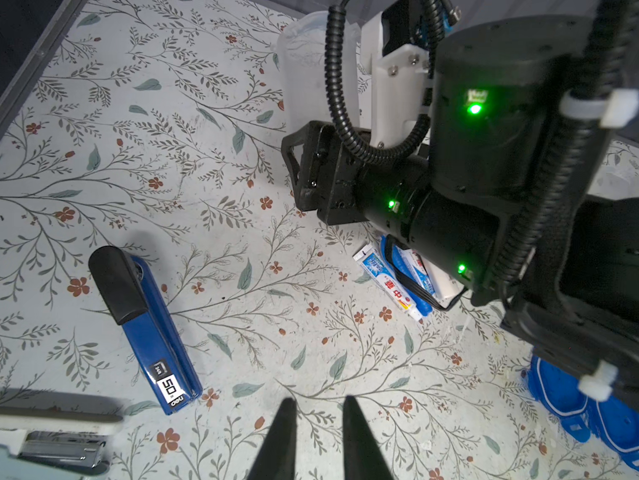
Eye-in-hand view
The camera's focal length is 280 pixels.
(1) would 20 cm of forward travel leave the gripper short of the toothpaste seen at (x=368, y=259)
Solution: Yep.
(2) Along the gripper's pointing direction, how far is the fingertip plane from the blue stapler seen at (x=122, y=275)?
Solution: Roughly 14.3 cm.
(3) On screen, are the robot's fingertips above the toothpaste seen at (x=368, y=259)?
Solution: Nope.
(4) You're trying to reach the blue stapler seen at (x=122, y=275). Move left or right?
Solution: Left.
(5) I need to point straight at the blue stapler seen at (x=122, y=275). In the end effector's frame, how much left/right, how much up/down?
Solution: Left by 16.4 cm / down by 3.8 cm.
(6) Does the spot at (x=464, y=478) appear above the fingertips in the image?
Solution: Nope.
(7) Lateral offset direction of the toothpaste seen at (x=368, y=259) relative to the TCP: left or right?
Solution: Right.
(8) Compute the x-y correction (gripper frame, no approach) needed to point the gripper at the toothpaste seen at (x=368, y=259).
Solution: Right by 6.8 cm / down by 8.4 cm.
